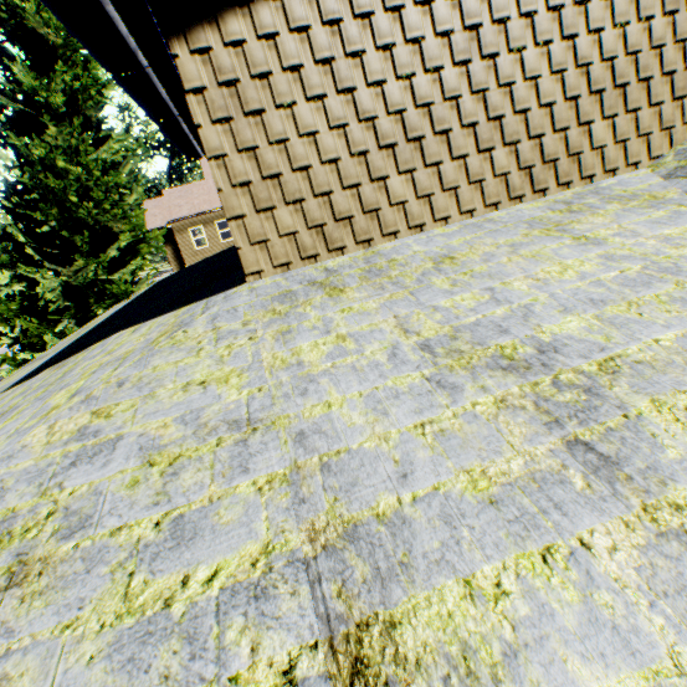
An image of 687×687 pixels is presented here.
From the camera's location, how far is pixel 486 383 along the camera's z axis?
2219 mm

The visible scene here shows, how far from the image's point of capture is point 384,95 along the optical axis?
4.05m

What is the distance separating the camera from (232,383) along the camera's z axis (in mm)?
2686

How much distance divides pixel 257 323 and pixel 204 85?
91.7 inches

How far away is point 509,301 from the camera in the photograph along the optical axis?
2.91 meters

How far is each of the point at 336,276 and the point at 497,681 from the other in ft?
10.7

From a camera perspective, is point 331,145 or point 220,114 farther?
point 331,145

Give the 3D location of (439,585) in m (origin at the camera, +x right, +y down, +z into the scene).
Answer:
(0.33, 0.83, 1.39)

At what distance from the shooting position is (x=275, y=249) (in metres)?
4.23

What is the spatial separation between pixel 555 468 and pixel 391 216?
3367 mm

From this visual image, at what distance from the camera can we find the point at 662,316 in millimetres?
2438

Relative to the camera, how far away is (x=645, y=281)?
2800mm

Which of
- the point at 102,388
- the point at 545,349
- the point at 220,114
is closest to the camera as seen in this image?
the point at 545,349

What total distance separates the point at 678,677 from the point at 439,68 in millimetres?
4771

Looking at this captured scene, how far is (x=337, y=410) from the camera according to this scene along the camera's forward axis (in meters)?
2.25

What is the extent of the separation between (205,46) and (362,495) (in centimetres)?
406

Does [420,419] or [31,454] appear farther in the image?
[31,454]

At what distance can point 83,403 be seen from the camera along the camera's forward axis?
2.83 meters

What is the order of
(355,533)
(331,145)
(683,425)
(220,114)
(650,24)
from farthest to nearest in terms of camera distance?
(650,24)
(331,145)
(220,114)
(683,425)
(355,533)

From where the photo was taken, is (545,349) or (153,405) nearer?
(545,349)

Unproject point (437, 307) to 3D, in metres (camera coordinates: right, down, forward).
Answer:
(0.71, -0.27, 3.03)

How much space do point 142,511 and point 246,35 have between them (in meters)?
4.04

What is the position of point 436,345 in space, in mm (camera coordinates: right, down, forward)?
(599, 16, 2607)
